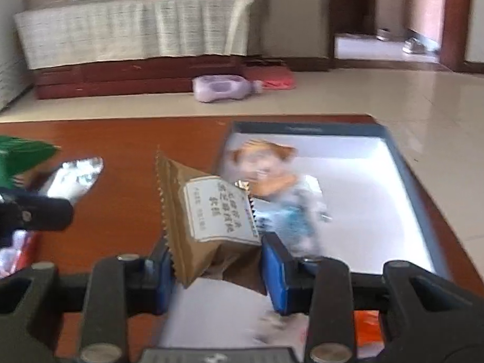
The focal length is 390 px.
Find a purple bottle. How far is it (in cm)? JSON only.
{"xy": [209, 88], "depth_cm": 187.3}
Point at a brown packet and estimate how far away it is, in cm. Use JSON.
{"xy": [209, 224], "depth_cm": 12.5}
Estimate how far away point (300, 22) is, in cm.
224.4
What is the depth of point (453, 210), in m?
1.049
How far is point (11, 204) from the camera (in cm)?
14.4
